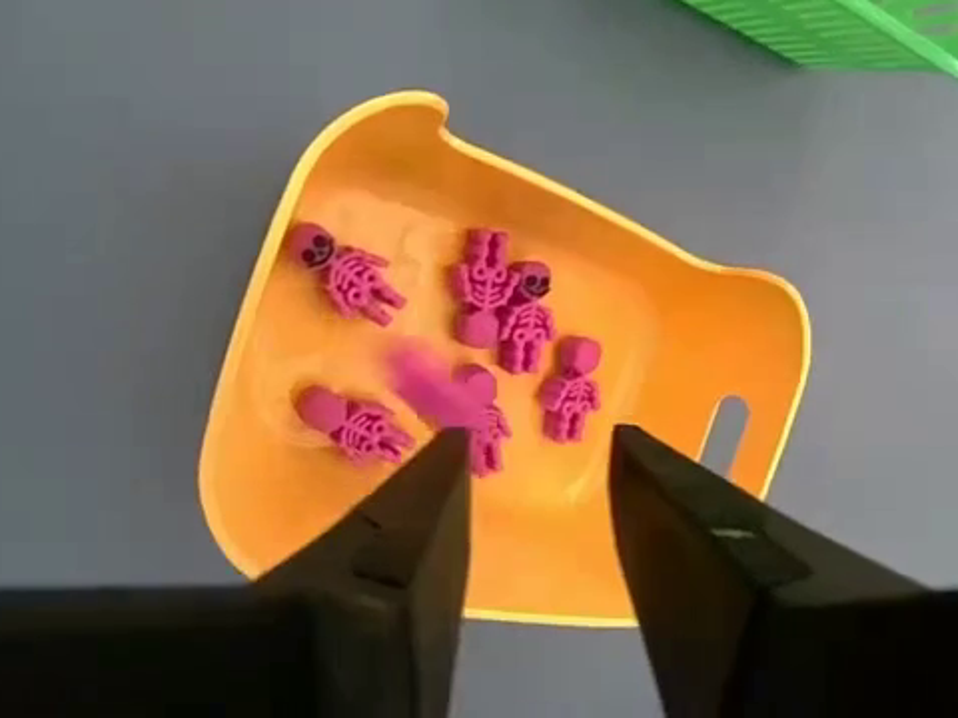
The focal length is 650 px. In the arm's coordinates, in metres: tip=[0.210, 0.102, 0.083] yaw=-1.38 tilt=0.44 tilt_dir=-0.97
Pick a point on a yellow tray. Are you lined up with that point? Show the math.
Yellow tray: at (260, 379)
Going straight down, the gripper lands at: (391, 373)
Error right in the image ≈ -0.036 m
Error up in the image ≈ 0.002 m
Image right, in the arm's axes = (cos(yaw), sin(yaw)) = (cos(-1.38), sin(-1.38)) = (0.190, -0.982)
Image up, in the arm's axes = (-sin(yaw), cos(yaw)) = (0.982, 0.190)
Move = error right × image right + error up × image up = -0.036 × (0.190, -0.982) + 0.002 × (0.982, 0.190) = (-0.005, 0.036) m
Goal = tip + move = (0.210, 0.102) + (-0.005, 0.036) = (0.205, 0.138) m
Length of the move = √((-0.005)² + 0.036²) = 0.036 m
Lined up (within 0.02 m)? 0.036 ≥ 0.02, so no
